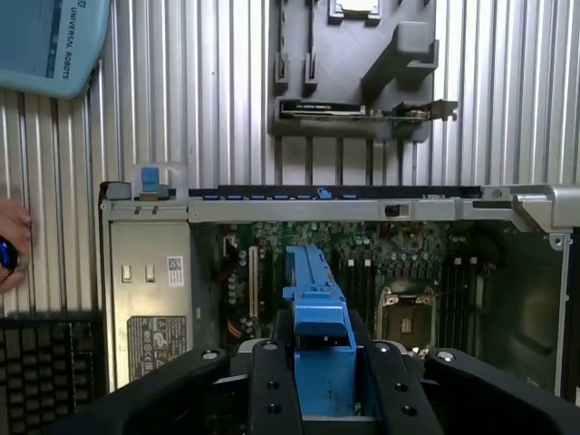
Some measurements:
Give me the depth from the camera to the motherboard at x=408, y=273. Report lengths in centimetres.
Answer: About 45.6 cm.
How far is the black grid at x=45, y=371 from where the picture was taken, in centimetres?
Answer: About 43.5 cm.
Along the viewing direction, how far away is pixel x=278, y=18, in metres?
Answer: About 0.427 m.
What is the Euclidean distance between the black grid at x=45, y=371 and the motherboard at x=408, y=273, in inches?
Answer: About 18.5 in.
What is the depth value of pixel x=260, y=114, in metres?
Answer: About 0.452 m.
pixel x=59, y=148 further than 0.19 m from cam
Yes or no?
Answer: Yes.
